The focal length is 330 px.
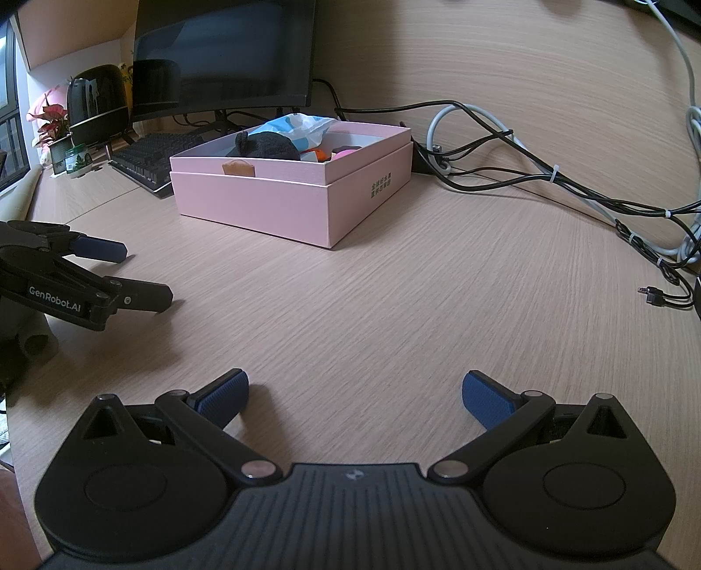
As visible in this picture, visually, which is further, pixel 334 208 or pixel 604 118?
pixel 604 118

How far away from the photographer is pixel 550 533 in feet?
0.114

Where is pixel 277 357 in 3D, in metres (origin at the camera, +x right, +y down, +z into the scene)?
(-0.042, 0.031, 0.167)

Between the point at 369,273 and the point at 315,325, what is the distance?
0.062 m

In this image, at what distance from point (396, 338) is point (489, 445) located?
0.117 metres

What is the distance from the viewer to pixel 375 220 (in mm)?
291

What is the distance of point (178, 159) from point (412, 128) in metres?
0.318

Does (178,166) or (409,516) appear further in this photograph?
(178,166)

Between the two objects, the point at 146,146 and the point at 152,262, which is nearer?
the point at 152,262

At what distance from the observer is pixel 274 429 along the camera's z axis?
5.28 inches

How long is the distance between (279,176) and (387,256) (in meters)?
0.102

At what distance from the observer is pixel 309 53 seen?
1.063 ft

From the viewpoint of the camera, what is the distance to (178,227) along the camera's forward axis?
0.958 ft

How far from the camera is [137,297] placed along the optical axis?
16.6 cm

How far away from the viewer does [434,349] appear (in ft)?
0.564

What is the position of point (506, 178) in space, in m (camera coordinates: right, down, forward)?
(0.197, -0.159, 0.379)

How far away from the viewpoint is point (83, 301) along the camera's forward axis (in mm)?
120
